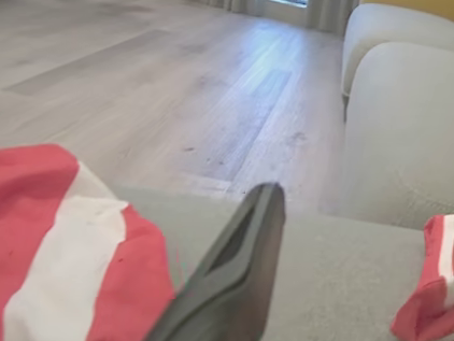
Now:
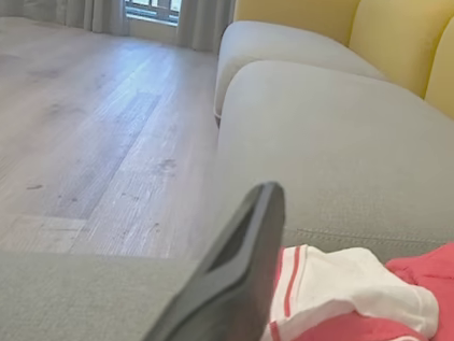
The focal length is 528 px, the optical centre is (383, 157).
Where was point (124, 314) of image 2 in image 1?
[308, 258]
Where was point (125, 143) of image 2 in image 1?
[261, 115]
